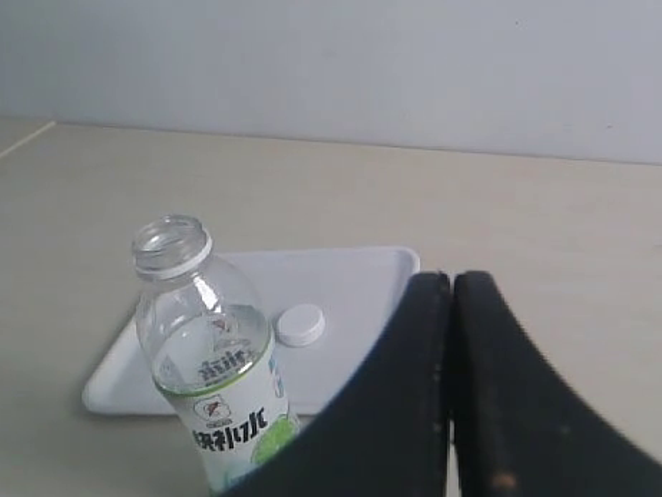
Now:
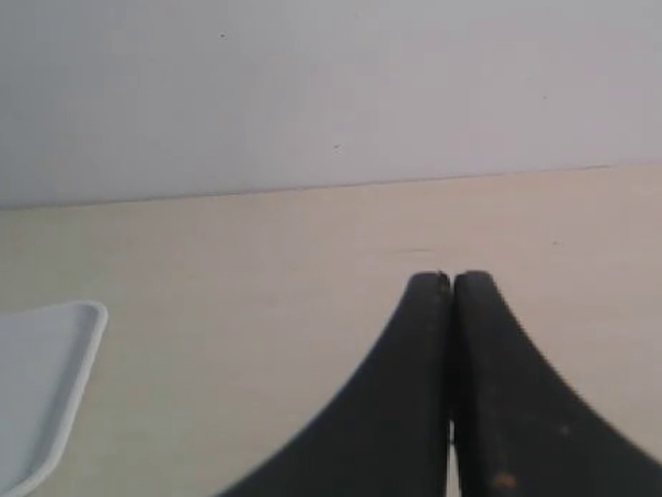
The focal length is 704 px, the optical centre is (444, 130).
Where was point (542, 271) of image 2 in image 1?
out of view
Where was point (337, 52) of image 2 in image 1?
[615, 52]
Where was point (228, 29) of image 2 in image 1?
[519, 25]
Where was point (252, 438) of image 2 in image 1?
hidden
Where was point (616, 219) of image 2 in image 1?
out of view
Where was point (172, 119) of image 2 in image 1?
[465, 93]
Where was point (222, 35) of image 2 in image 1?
[514, 29]
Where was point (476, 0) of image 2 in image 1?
out of view
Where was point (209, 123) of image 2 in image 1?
[495, 100]
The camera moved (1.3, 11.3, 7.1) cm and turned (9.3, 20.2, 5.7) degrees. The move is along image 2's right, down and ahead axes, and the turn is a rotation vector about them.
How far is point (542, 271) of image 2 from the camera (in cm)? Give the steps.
In image 1: out of view, so can't triangulate
Depth by eye ≈ 55.4 cm
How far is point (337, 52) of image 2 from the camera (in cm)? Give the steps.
In image 1: (615, 52)
Lens distortion: small
With the camera's turn undone = (615, 52) rotated by (-9.3, -20.2, -5.7) degrees = (360, 164)
Disparity in y = 164 - 52 = 112 px
Pixels from centre = 164 - 130 = 34 px
Depth = (focal length * move down - pixels from centre * move ahead) / disparity = (704 * 11.3 - 34 * 7.1) / 112 = (7955.2 - 241.4) / 112 = 7713.8 / 112 = 68.9 cm
